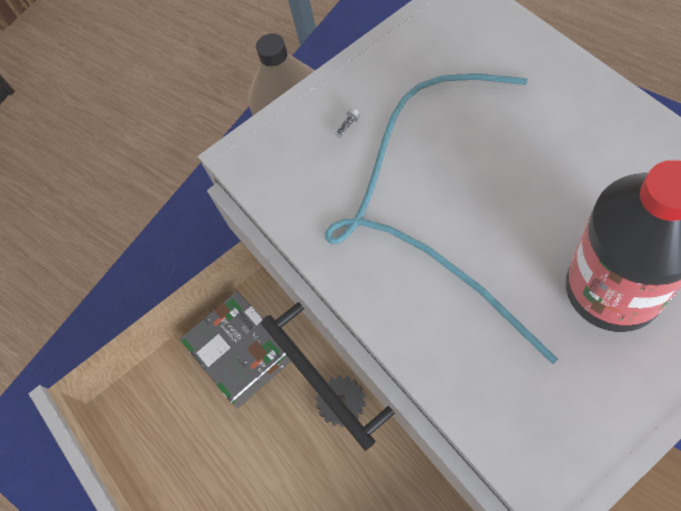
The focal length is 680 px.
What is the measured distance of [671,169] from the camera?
14.07 inches

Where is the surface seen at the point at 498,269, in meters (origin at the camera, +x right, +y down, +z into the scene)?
(0.117, 0.010, 0.498)

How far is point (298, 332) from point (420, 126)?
24.6 centimetres

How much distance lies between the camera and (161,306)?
2.141ft

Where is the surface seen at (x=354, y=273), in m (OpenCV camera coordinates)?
(0.011, 0.014, 0.512)

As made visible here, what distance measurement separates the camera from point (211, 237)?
967mm

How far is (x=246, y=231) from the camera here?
0.560m

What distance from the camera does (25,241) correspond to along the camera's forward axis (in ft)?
5.929

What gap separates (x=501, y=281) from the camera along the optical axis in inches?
19.44

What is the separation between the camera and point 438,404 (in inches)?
18.20

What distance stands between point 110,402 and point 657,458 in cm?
49.8

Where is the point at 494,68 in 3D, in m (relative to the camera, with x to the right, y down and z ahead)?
(0.132, -0.160, 0.576)

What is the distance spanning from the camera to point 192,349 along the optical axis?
0.661 metres

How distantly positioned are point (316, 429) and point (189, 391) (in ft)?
0.437

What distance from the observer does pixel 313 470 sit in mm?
623

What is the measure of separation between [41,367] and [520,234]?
69.6 centimetres
